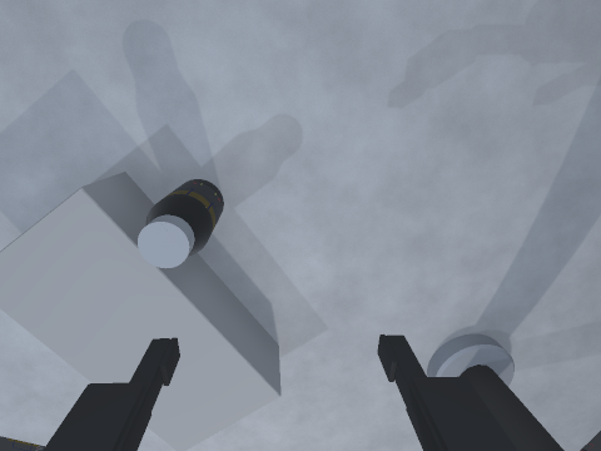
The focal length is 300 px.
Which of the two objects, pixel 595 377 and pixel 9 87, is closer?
pixel 9 87

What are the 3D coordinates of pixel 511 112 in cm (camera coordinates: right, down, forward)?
(18.1, -9.7, 26.9)

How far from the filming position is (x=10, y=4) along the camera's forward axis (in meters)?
0.205

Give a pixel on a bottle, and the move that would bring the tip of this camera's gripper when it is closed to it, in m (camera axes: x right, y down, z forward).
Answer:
(180, 223), offset (-0.063, -0.050, 0.054)

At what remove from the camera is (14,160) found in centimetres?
23.8

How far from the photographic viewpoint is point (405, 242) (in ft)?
0.984

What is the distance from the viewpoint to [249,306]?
30.6 centimetres

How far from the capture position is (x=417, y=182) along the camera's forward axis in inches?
11.06

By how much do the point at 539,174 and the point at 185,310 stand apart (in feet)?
1.099

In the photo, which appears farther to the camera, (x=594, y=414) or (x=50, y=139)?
(x=594, y=414)

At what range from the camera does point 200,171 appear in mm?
257

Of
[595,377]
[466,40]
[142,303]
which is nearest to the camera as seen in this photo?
[142,303]

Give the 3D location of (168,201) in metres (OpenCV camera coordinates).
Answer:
(-0.087, -0.016, 0.192)

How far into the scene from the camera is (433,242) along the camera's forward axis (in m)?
0.303

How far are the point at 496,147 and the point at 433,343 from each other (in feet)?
0.707

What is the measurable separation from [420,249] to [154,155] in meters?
0.262

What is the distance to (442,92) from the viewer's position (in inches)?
10.13

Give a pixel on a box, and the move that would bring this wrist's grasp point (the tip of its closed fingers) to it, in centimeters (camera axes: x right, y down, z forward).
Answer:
[130, 303], offset (-12.0, 1.0, 9.7)

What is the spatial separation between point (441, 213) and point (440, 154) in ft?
0.184
